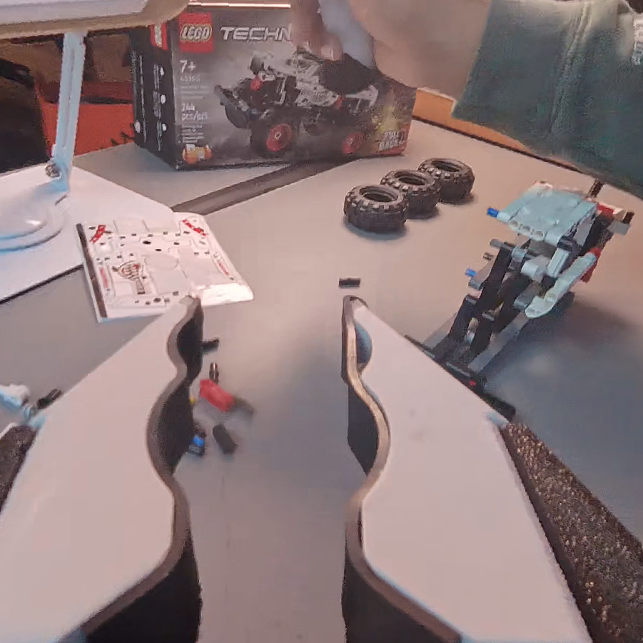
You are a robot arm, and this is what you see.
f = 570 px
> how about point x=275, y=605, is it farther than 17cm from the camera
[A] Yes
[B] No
[A] Yes
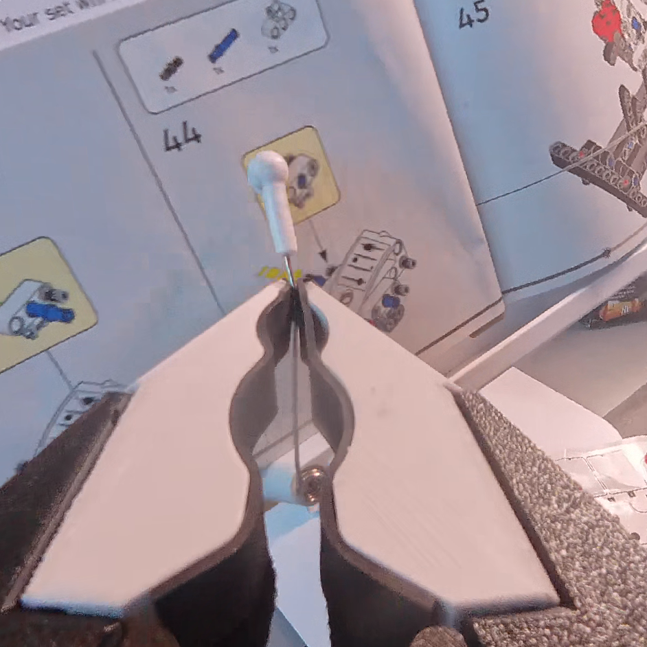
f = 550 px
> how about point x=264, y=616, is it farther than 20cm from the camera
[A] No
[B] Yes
[B] Yes
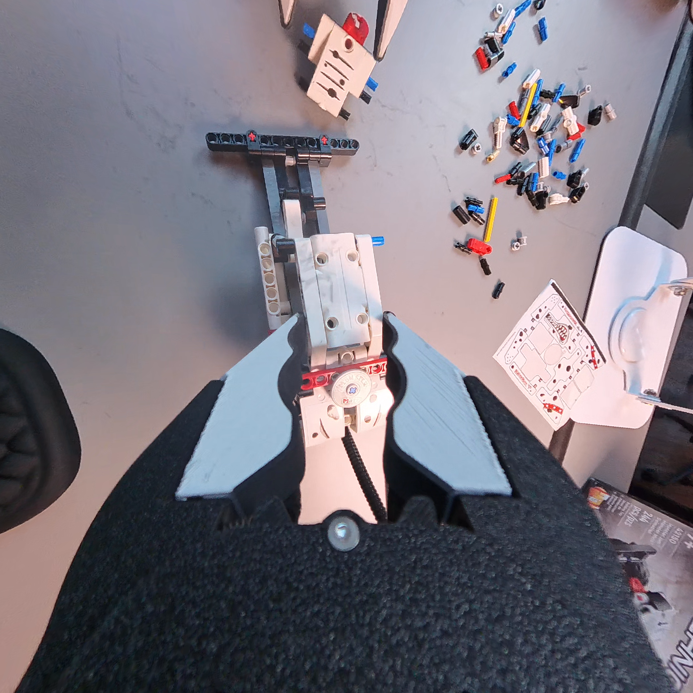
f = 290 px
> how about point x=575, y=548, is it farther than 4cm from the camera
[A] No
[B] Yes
[B] Yes
